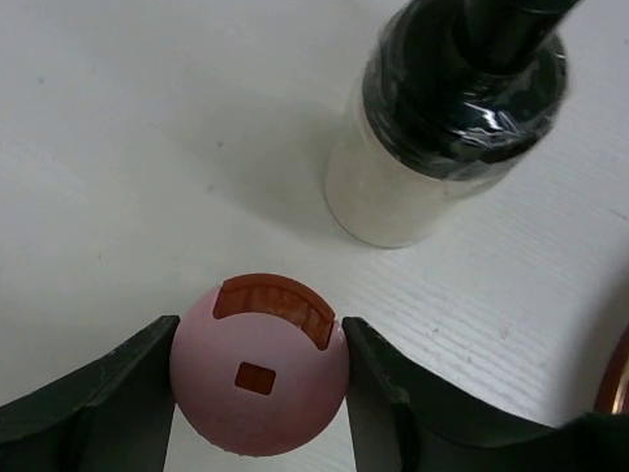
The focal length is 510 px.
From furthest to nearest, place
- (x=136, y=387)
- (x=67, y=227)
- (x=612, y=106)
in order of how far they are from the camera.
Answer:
(x=612, y=106) > (x=67, y=227) > (x=136, y=387)

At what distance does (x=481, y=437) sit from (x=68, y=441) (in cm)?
5.8

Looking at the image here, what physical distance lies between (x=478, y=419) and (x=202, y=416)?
0.077 m

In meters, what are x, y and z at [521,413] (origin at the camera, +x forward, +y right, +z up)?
(0.241, 0.098, -0.084)

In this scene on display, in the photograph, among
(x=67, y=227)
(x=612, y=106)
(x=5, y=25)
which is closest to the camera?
(x=67, y=227)

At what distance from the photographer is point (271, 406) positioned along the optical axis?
0.406 ft

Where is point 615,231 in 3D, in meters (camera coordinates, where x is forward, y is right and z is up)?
(0.269, 0.152, 0.002)

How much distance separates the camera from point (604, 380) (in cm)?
24.5

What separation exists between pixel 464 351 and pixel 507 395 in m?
0.029

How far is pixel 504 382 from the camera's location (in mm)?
244

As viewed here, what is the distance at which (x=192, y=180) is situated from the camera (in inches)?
9.91

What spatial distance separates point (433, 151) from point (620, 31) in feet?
0.693

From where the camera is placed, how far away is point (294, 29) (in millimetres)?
278

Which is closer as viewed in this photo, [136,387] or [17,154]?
[136,387]

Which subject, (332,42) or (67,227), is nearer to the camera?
(67,227)

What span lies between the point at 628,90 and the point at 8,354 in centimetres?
34.4

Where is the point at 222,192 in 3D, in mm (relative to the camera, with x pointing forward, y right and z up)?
(252, -46, 21)

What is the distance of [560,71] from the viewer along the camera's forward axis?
0.156m

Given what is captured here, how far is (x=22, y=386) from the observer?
0.219m

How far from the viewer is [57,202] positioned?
0.793ft

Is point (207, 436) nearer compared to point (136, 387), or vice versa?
point (136, 387)

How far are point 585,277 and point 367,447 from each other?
0.201 metres

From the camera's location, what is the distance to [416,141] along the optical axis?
0.520 ft
